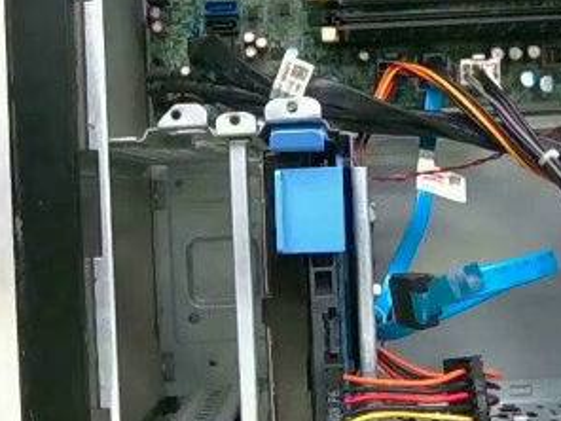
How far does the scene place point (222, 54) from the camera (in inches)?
12.46

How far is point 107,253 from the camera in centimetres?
22.7

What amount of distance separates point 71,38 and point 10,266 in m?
0.214

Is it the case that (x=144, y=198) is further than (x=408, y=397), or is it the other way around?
(x=144, y=198)

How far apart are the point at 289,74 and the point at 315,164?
0.074 metres

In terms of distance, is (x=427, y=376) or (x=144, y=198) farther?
(x=144, y=198)

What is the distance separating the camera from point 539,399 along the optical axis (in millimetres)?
380

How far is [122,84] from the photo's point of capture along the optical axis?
1.084 feet

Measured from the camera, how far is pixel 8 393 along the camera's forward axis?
1.326 ft

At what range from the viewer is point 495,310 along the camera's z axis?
0.385 metres

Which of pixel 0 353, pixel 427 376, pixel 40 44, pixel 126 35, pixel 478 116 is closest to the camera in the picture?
pixel 40 44

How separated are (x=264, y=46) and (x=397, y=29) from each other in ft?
0.213

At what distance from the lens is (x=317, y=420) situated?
0.779 ft

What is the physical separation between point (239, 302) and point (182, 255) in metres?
0.159

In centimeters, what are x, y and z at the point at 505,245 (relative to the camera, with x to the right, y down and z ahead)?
(11.6, 1.8, 38.5)

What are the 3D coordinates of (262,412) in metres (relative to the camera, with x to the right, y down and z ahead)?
(-0.005, 0.063, 0.240)

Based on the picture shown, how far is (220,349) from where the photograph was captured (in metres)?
0.391

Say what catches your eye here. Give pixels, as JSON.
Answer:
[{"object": "flat blue data cable", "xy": [478, 281]}]
